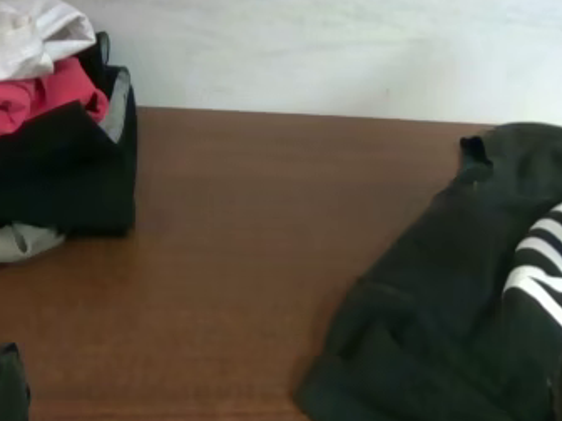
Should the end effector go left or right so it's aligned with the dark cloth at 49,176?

left

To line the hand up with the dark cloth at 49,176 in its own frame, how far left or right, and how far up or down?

178 millimetres left / 101 millimetres down

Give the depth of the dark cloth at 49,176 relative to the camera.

approx. 394 millimetres

